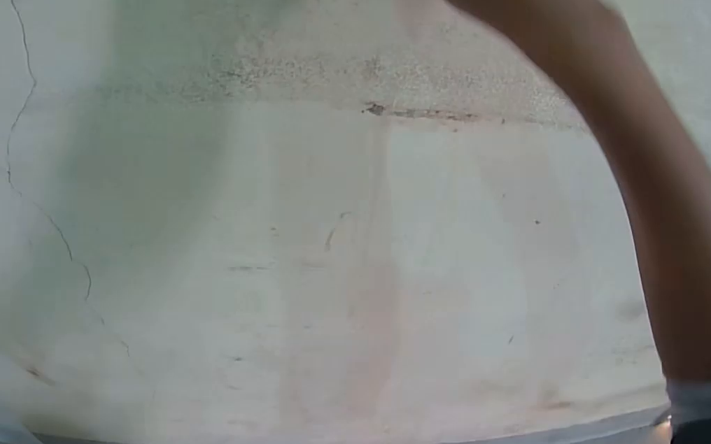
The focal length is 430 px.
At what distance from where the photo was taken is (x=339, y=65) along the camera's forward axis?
279 mm

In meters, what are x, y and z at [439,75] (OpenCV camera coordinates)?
(0.061, -0.105, 0.291)

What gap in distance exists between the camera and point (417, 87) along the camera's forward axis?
29.5cm

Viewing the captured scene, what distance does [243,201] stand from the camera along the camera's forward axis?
1.111 ft

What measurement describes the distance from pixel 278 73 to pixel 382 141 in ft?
0.30

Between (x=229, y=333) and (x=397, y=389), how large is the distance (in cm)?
24.7

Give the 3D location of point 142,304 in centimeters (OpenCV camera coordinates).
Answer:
(-21.8, 8.0, 39.7)

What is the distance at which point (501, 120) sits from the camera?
315mm

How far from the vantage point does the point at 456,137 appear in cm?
32.3

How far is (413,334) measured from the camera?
1.557 feet

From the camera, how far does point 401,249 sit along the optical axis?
388 mm

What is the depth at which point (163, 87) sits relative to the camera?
26.8 cm

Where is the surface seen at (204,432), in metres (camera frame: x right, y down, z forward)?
(-0.237, 0.329, 0.591)

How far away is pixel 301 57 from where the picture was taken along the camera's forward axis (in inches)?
10.73

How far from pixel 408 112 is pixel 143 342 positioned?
0.38 m
